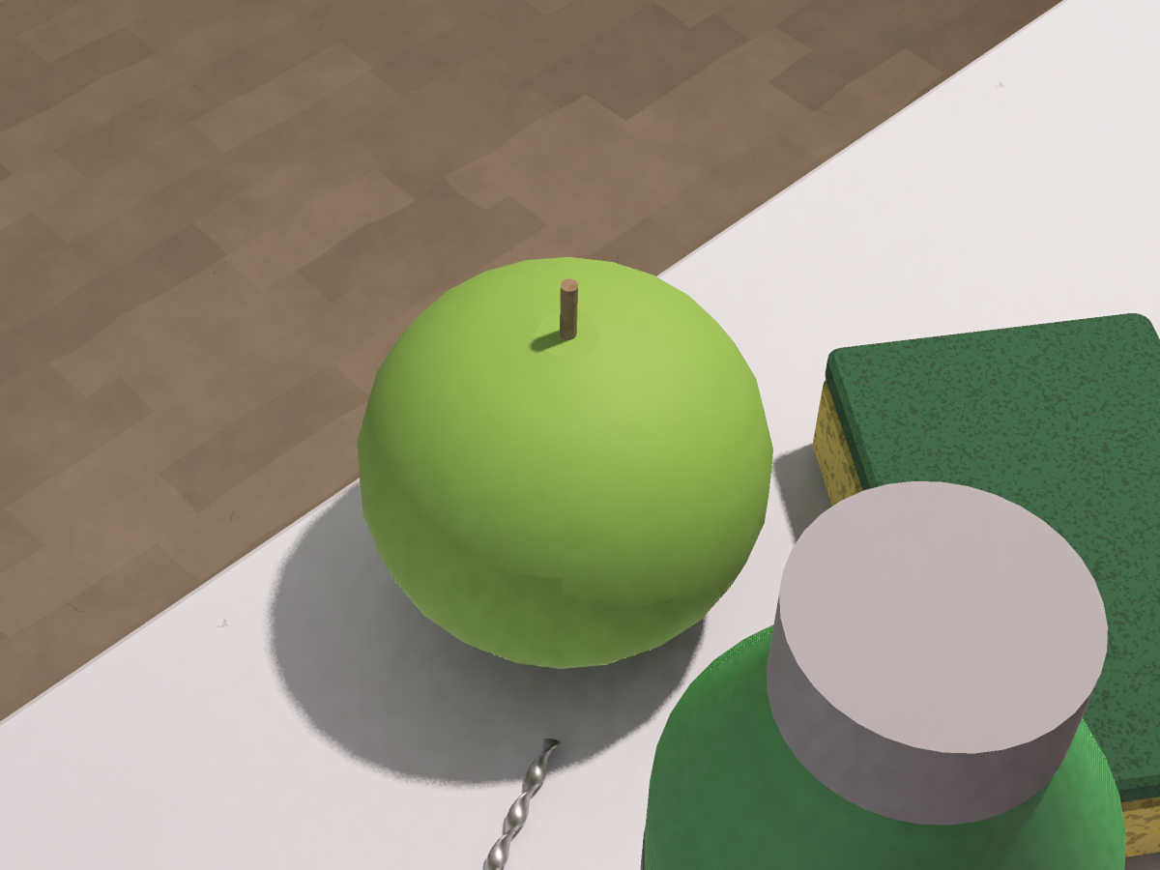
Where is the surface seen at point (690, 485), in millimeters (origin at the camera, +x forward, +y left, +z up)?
(282, -16, -7)

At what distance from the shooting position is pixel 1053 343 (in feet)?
1.088

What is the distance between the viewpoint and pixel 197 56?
1.805 meters

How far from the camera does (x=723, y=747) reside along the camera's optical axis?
199 millimetres

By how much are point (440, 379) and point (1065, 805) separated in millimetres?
123

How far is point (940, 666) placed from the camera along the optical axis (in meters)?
0.178

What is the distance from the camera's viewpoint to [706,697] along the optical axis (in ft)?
0.685

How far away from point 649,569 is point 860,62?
5.243ft

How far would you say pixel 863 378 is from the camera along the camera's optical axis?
326 mm

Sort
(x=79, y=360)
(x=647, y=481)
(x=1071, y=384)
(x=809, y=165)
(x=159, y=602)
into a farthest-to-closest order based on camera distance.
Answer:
(x=809, y=165)
(x=79, y=360)
(x=159, y=602)
(x=1071, y=384)
(x=647, y=481)

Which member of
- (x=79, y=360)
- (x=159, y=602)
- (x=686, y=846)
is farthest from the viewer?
(x=79, y=360)

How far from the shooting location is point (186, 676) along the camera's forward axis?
1.039 feet

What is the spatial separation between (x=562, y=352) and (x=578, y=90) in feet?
5.031

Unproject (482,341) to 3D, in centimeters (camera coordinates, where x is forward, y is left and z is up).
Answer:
(28.6, 1.4, 1.3)

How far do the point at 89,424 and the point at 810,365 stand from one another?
1.242 meters

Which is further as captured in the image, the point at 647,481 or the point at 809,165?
the point at 809,165

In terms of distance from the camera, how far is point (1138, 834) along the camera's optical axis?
292mm

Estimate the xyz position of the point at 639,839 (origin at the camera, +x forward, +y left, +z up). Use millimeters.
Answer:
(300, -9, -61)

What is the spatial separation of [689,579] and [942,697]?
114mm

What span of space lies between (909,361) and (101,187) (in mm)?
1457

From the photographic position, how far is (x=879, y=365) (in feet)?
1.075

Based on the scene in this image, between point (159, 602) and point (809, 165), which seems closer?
point (159, 602)
